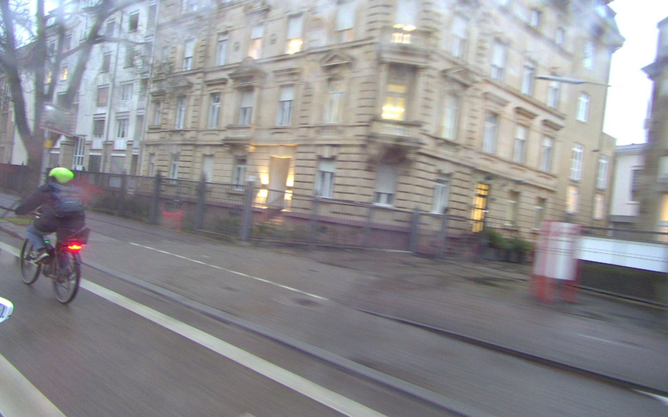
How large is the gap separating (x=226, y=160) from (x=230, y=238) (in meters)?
10.5

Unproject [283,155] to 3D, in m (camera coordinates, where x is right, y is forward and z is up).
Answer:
(-2.85, 18.67, 3.27)

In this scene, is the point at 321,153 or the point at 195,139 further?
the point at 195,139

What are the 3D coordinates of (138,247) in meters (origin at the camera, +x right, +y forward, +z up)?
(-5.34, 9.32, -0.77)

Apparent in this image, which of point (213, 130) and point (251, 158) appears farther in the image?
point (213, 130)

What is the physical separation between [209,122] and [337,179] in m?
11.0

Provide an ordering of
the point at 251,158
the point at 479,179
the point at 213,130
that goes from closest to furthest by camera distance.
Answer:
1. the point at 479,179
2. the point at 251,158
3. the point at 213,130

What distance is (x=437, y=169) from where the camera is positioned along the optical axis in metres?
16.7

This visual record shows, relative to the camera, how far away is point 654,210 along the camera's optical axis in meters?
12.0

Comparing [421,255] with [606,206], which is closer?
[421,255]

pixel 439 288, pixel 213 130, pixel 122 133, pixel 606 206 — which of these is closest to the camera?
pixel 439 288

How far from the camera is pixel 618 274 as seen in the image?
9.39 m

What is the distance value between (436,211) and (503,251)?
149 inches

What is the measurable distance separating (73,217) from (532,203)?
75.3 feet

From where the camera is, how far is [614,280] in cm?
938

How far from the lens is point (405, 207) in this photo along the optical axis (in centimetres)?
1598

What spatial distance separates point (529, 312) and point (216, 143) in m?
19.5

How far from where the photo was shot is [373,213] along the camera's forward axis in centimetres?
1455

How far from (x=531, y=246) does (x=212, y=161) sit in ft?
63.5

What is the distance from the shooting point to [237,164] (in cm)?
2099

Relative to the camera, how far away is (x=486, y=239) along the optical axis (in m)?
15.0

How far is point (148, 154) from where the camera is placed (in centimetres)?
2549

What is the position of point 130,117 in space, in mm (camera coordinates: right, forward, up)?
(-16115, 26963, 7547)
